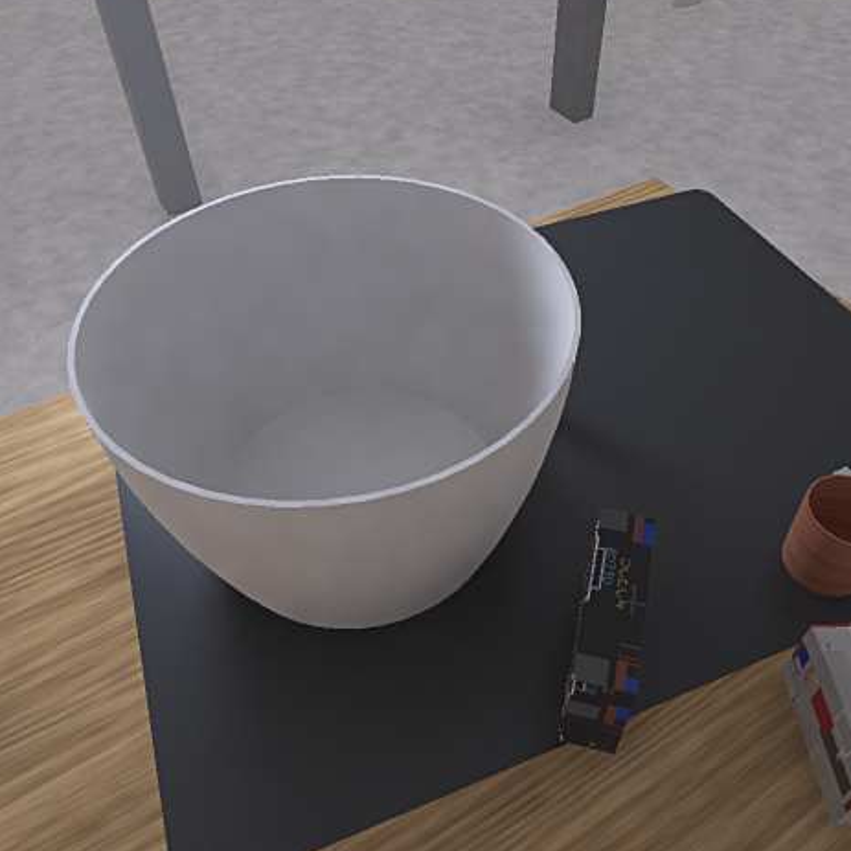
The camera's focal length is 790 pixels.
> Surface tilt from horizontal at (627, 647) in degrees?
0
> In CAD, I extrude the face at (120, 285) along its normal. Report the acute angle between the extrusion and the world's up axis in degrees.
88
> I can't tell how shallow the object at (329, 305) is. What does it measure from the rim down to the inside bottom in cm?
14
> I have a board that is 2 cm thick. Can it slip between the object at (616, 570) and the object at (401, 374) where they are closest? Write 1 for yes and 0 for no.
1
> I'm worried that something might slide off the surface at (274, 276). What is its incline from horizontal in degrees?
81
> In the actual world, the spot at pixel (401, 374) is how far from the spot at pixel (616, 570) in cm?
20
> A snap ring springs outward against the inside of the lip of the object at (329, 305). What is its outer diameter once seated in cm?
22
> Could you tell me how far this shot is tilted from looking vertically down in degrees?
42
